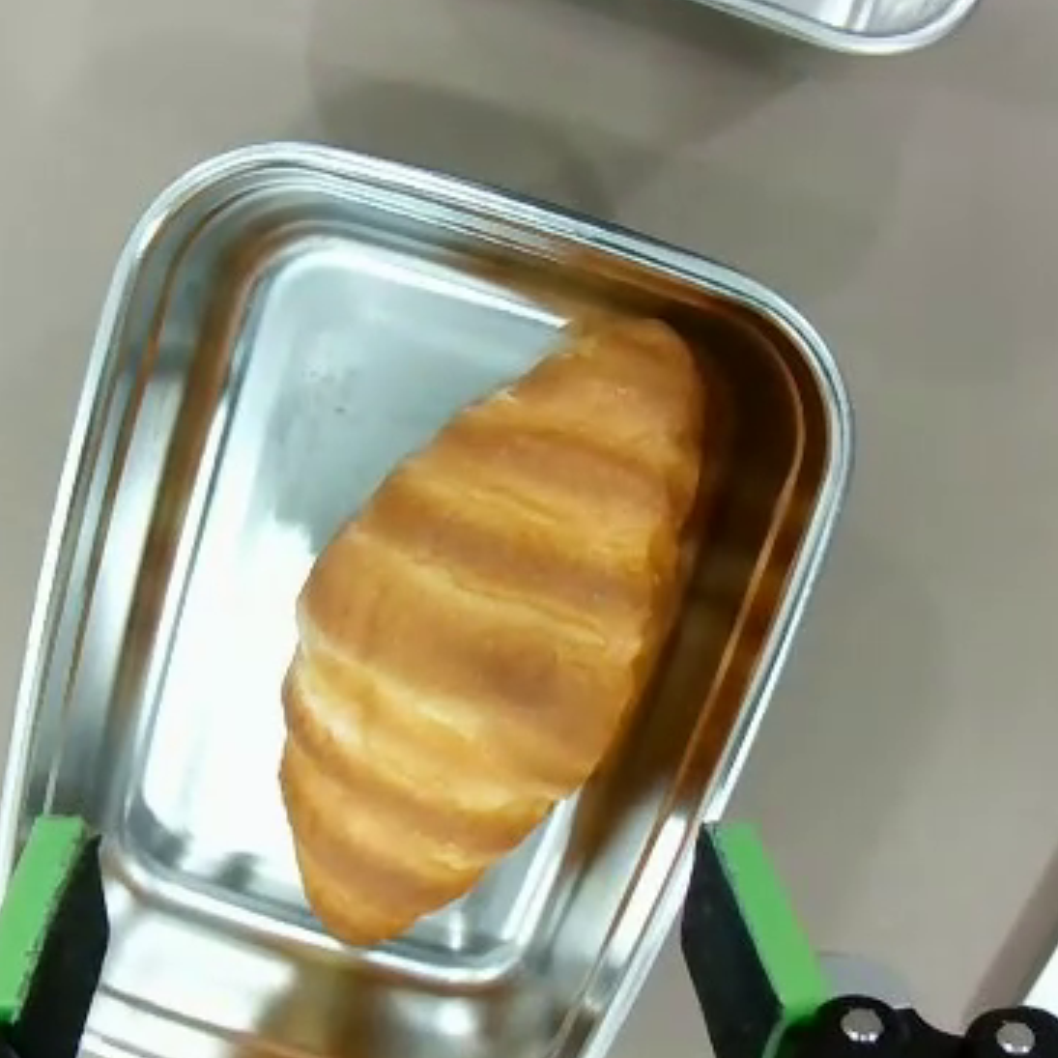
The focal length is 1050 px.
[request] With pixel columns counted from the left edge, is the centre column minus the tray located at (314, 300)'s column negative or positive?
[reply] positive
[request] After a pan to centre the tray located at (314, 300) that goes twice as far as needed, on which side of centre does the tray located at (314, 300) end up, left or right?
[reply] right
